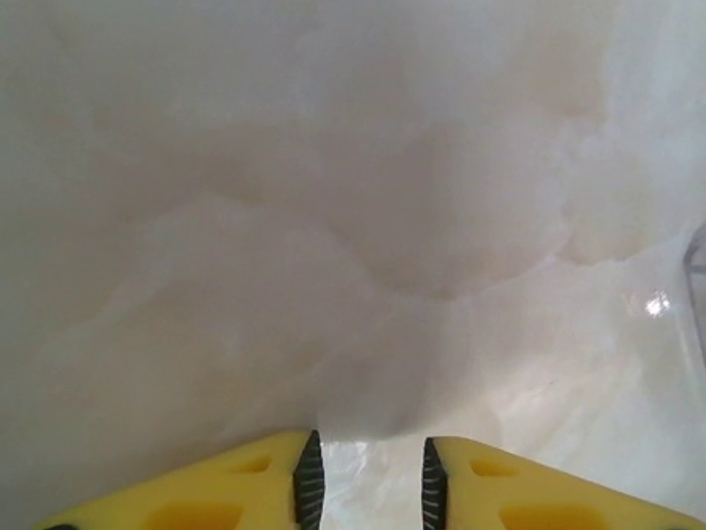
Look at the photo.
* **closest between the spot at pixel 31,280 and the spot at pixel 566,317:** spot at pixel 31,280
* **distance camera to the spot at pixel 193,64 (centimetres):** 7.0
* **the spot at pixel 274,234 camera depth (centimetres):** 8.1
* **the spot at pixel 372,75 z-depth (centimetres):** 7.9
